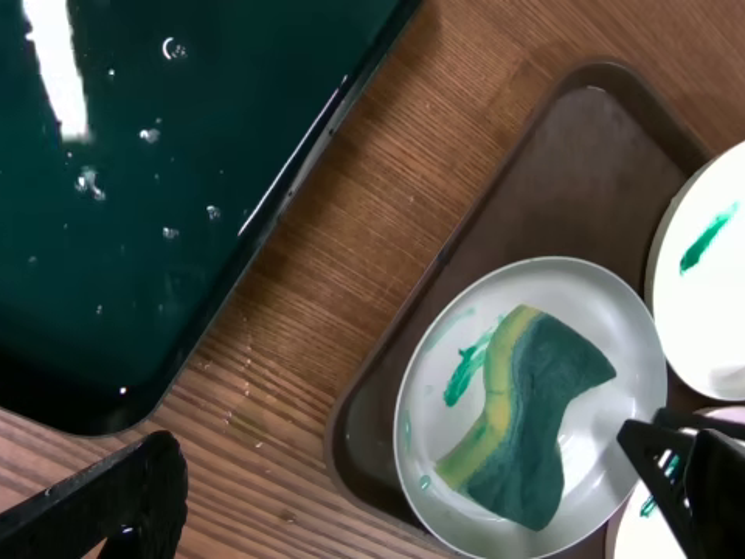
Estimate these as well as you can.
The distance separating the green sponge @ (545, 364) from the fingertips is 19 centimetres.
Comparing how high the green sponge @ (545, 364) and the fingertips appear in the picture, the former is higher.
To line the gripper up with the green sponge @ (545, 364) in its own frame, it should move 6 centimetres right and 9 centimetres down.
